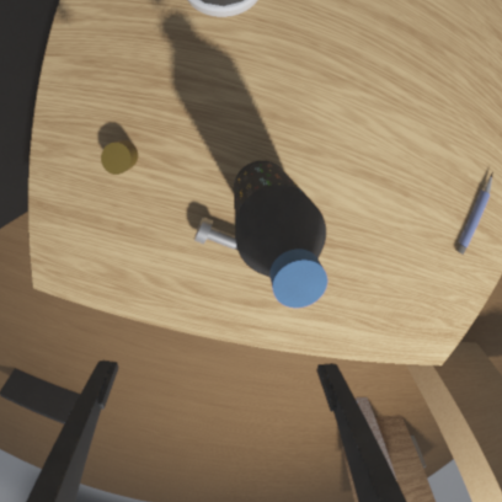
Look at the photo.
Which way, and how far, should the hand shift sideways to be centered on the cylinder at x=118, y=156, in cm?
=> left: 11.1 centimetres
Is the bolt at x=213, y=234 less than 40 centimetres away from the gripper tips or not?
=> yes
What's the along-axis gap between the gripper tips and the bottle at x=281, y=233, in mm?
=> 72 millimetres
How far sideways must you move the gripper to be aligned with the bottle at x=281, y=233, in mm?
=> right: 37 millimetres
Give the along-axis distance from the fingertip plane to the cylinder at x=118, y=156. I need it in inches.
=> 8.8 inches
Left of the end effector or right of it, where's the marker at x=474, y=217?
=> right
